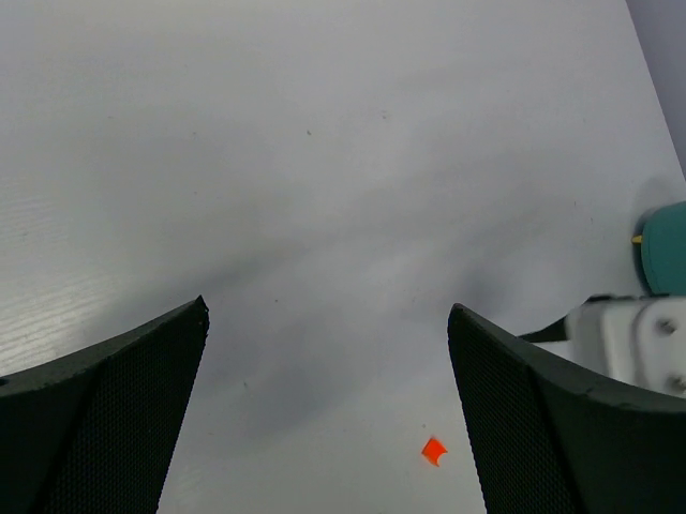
Along the viewing direction, how far away is point <615, 338>?
15.6 centimeters

Report the depth value at point <199, 177>.
30.2 centimeters

Now determine: point <95, 134> or point <333, 17>, which is farther from the camera?
point <333, 17>

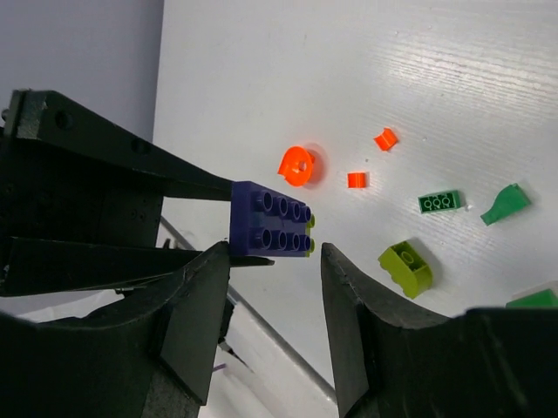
Along the viewing direction, how far away is point <500, 326>?
3.3 centimeters

Report the depth value at point <41, 50>.
56.6 centimeters

Now determine: point <250, 51> or point <465, 155>, which is farther from the camera?
point <250, 51>

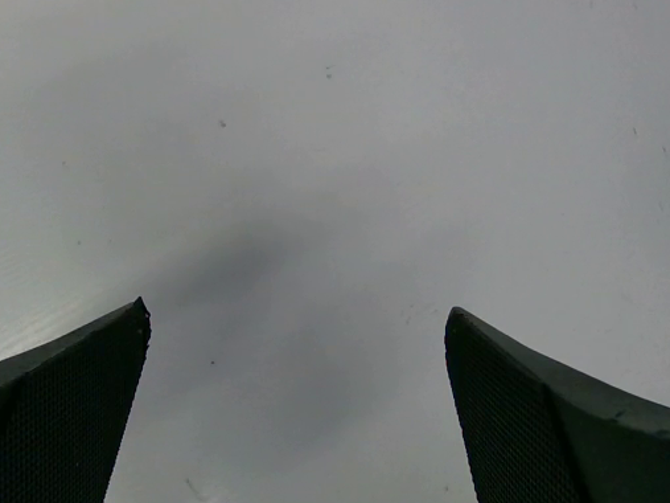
Along the viewing direction, how far away is point <364, 490>?
31.3 centimeters

Report the depth value at point <270, 450>.
29.6 centimeters

Now determine: point <8, 393> or point <497, 135>, which is farther from the camera?
point <497, 135>

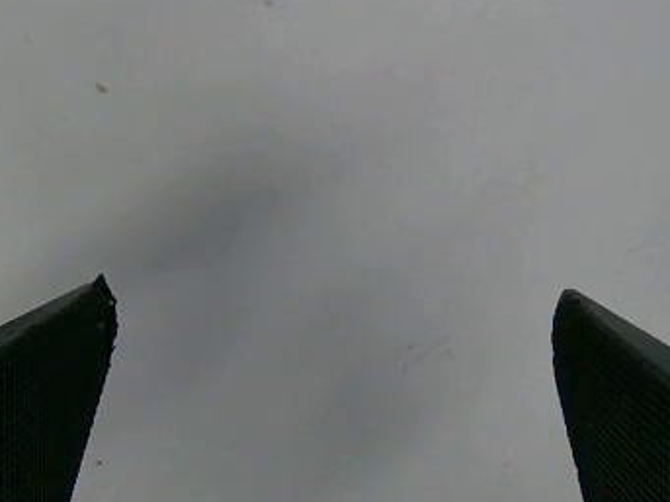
Along the viewing direction, how far away is point <204, 473>?
29.9 centimeters

Report the depth value at point <415, 122>.
34.6 centimeters

Now determine: point <499, 194> or point <71, 344>, which is farther from the camera?
point <499, 194>

